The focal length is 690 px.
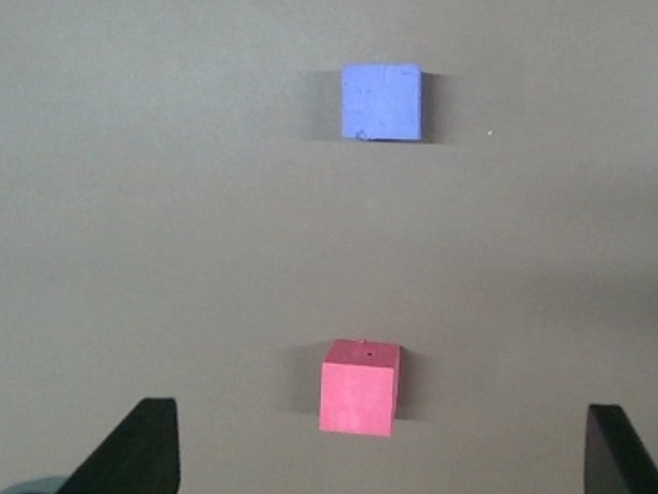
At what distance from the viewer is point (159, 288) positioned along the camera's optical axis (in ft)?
2.157

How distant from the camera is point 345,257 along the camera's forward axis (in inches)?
24.54

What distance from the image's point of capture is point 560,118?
56.9 centimetres

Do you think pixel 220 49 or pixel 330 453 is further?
pixel 330 453

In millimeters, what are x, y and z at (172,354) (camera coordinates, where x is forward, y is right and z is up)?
(667, -140, -96)

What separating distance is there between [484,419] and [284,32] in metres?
0.388

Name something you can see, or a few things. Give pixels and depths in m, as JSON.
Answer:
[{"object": "pinkish-red block", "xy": [361, 387], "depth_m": 0.581}, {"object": "purple-blue block", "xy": [382, 102], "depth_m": 0.536}]

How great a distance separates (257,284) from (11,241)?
22.9 centimetres

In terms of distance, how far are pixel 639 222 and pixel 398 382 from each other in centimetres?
25.8

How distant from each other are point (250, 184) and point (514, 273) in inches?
9.71

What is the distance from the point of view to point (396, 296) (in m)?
0.622

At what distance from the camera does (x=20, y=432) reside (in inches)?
27.79

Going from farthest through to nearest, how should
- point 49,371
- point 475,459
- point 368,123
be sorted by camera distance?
1. point 49,371
2. point 475,459
3. point 368,123

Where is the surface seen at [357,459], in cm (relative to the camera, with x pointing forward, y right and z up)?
(65.5, 2.8, -19.3)

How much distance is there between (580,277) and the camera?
59.1cm

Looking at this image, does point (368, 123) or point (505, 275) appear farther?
point (505, 275)

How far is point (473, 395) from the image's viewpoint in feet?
2.053

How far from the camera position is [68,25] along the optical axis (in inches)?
24.72
